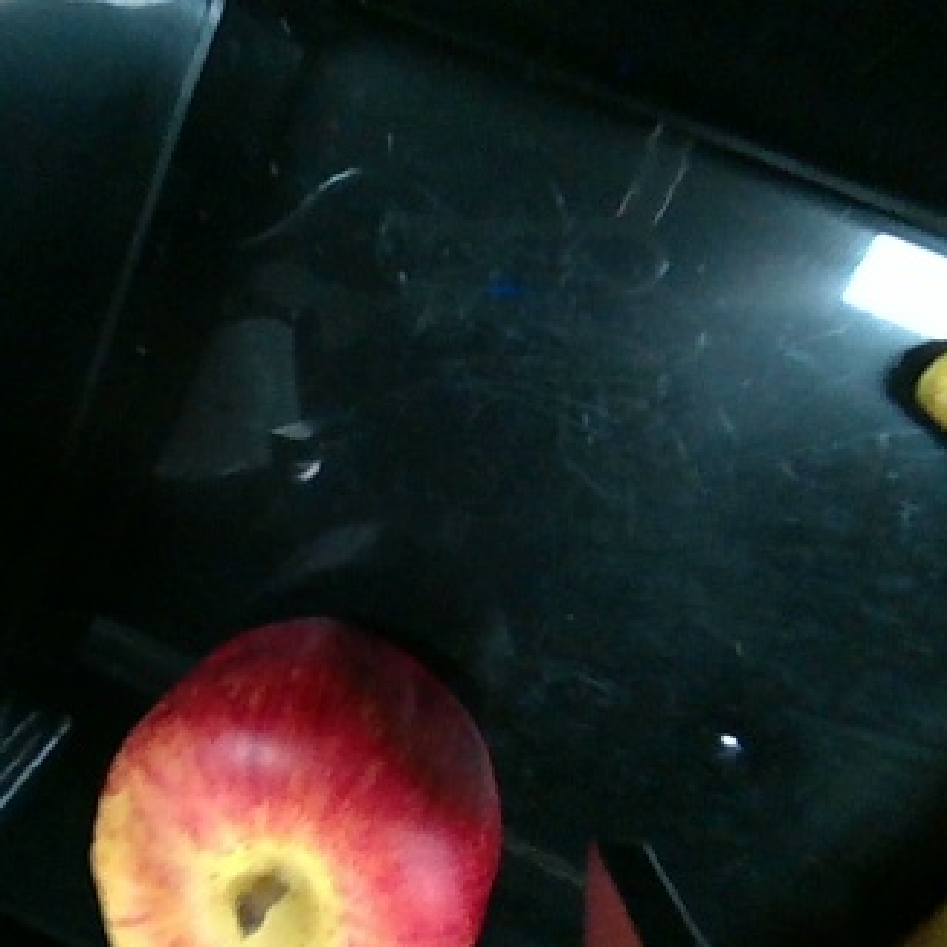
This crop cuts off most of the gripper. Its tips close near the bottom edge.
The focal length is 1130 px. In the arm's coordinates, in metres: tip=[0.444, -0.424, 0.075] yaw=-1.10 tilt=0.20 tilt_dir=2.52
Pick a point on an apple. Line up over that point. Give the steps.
Apple: pixel (296, 826)
Where the gripper would land: (262, 896)
Gap right in the image ≈ 0.004 m
Gap up in the image ≈ 0.010 m
Image right, in the arm's axes = (cos(yaw), sin(yaw)) = (cos(-1.10), sin(-1.10)) = (0.454, -0.891)
Image up, in the arm's axes = (-sin(yaw), cos(yaw)) = (0.891, 0.454)
Move = gap right × image right + gap up × image up = 0.004 × (0.454, -0.891) + 0.010 × (0.891, 0.454) = (0.011, 0.001) m
New position = tip + move = (0.444, -0.424) + (0.011, 0.001) = (0.455, -0.423) m
Distance to move = √(0.011² + 0.001²) = 0.011 m
Lined up before moving (within 0.02 m)? 0.011 < 0.02, so yes
